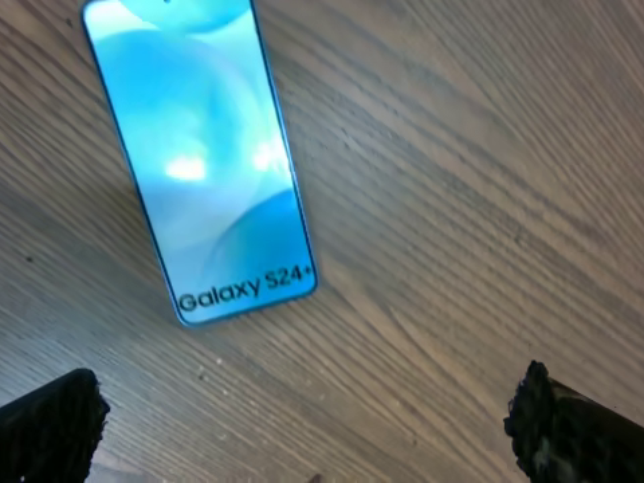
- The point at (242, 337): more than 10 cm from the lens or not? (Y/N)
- Y
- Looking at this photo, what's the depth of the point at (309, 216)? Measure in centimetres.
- 23.4 cm
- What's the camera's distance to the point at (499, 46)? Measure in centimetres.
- 23.6 cm
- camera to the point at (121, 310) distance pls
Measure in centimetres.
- 22.4 cm
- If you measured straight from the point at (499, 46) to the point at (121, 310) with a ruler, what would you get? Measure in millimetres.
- 246 mm
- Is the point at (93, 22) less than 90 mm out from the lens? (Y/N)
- N
